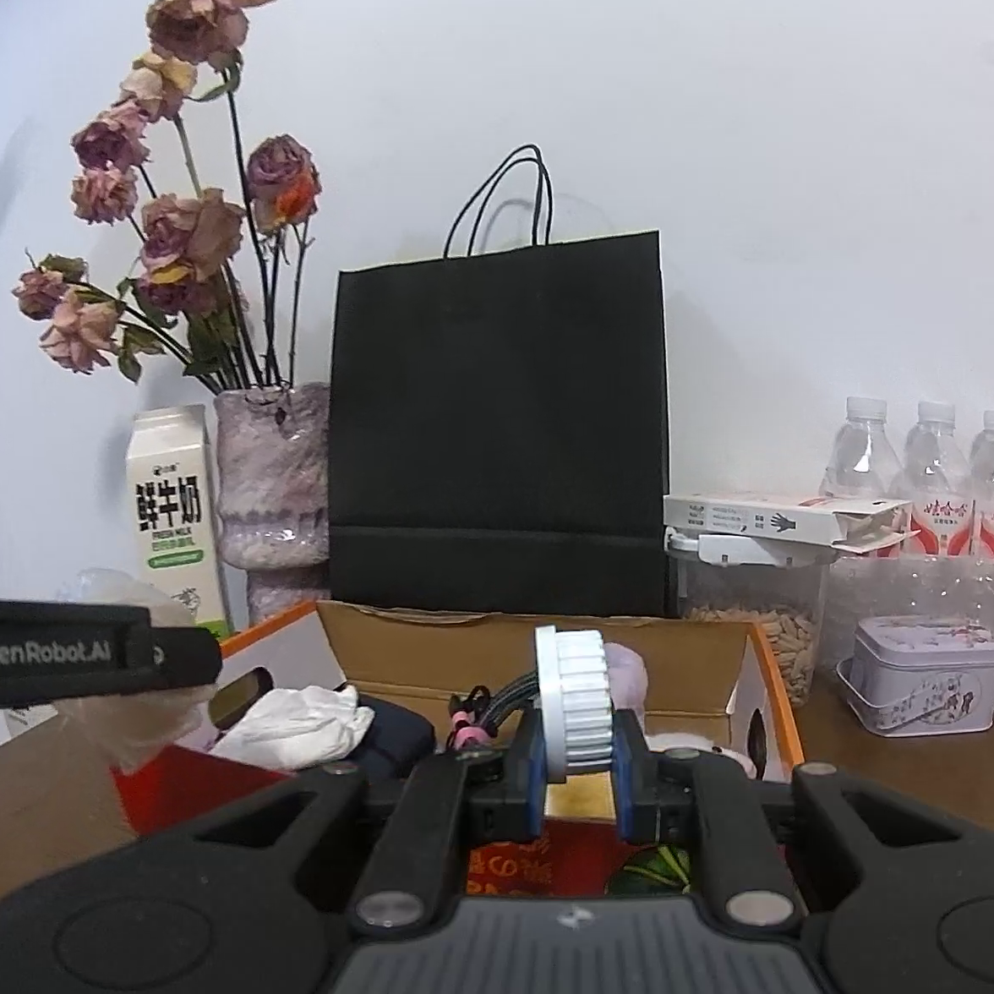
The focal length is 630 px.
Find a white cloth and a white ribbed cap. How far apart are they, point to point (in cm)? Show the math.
White cloth: pixel (292, 731), depth ≈ 27.0 cm
White ribbed cap: pixel (574, 674), depth ≈ 13.3 cm
Gap across the image ≈ 14.5 cm
Depth gap = 27.0 − 13.3 = 13.7 cm
Total distance = √(gap across the image² + depth gap²) = √(14.5² + 13.7²) = 19.9 cm
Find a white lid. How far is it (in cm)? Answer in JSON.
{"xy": [898, 639], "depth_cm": 38.1}
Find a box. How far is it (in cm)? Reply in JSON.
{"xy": [916, 677], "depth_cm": 36.3}
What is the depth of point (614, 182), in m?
0.461
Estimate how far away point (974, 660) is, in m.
0.357
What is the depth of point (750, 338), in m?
0.473
